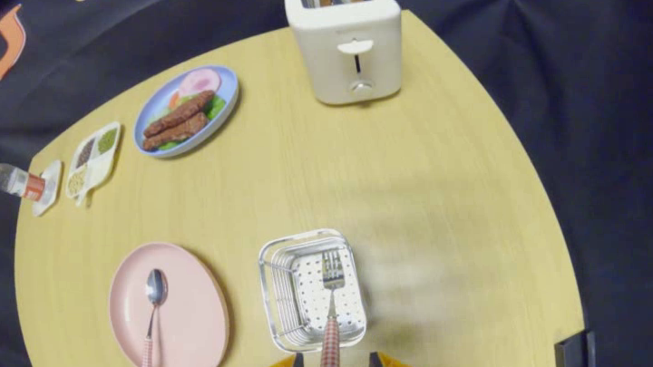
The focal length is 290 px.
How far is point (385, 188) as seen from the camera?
1.108 ft

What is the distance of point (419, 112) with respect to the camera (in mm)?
389

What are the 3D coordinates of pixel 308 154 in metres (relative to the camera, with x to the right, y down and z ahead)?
(-0.023, -0.044, 0.379)

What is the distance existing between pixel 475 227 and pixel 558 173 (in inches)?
19.96

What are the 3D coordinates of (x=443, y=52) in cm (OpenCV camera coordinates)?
(20.7, -28.9, 45.4)

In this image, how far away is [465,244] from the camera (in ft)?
0.949

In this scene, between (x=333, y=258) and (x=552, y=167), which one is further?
(x=552, y=167)

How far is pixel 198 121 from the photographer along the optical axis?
39.9 centimetres

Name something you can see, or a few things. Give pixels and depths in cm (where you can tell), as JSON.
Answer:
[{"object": "tabletop", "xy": [455, 199], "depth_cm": 31.7}, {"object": "pink plate", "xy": [197, 326], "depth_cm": 28.7}, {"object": "toaster", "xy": [346, 37], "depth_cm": 28.1}, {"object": "wire cutlery holder", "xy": [288, 333]}]

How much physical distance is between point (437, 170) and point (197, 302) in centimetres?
34.7

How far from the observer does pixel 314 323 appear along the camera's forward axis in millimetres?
266

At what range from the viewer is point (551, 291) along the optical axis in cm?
24.0

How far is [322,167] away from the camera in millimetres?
366

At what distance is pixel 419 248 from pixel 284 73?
38.4 cm

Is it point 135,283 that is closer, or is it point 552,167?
point 135,283

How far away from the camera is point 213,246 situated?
13.25 inches

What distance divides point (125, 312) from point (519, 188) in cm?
56.9

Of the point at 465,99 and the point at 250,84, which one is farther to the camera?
the point at 250,84
